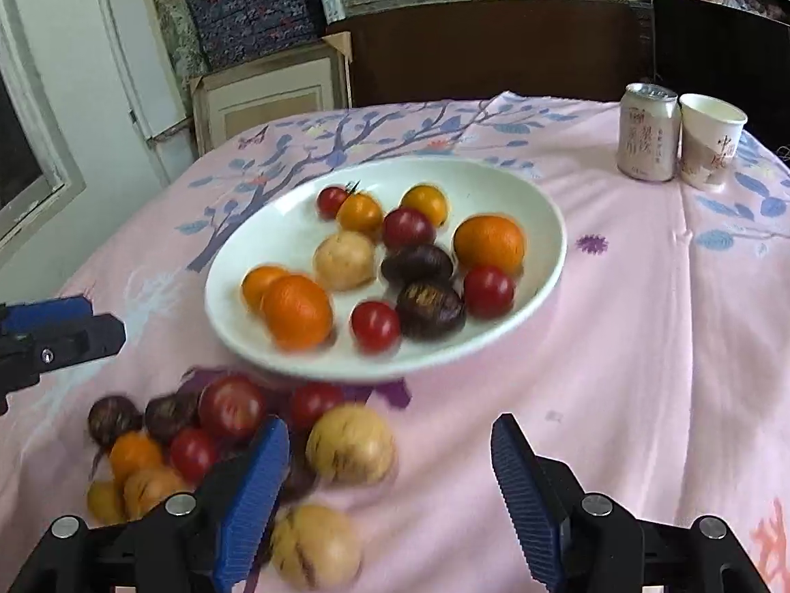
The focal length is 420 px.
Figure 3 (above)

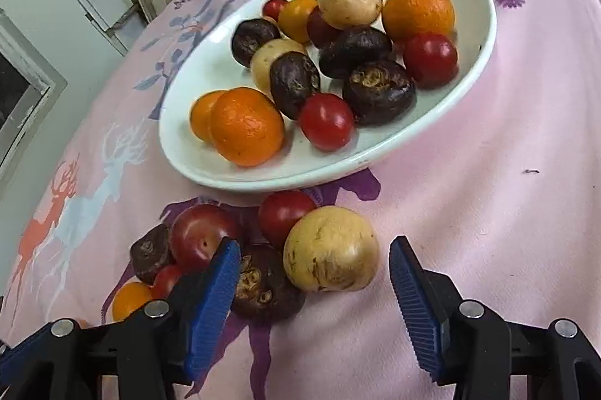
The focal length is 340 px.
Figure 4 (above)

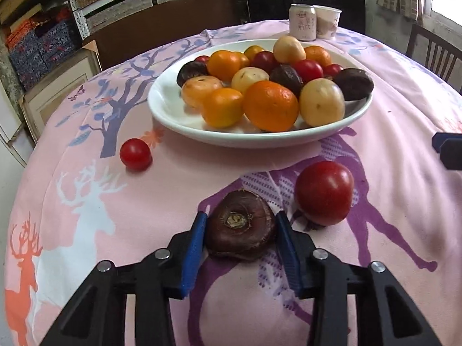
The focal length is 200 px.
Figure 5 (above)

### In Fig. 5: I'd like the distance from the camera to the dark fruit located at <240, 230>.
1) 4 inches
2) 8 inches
1)

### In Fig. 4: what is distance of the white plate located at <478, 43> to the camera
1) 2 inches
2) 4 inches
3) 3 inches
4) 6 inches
4)

